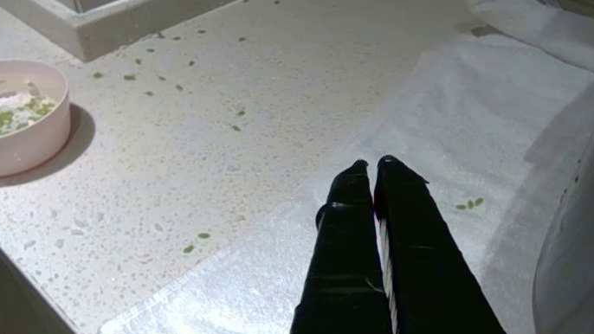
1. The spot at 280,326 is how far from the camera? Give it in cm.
34.9
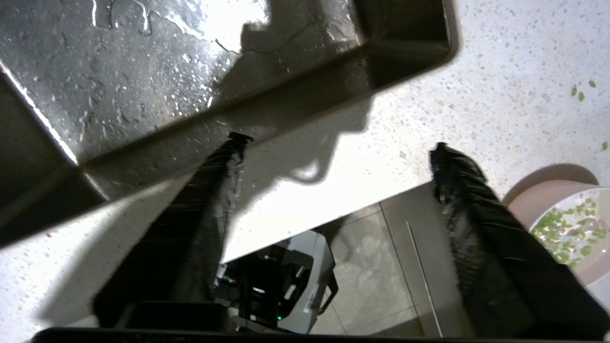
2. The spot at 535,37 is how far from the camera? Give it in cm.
26.4
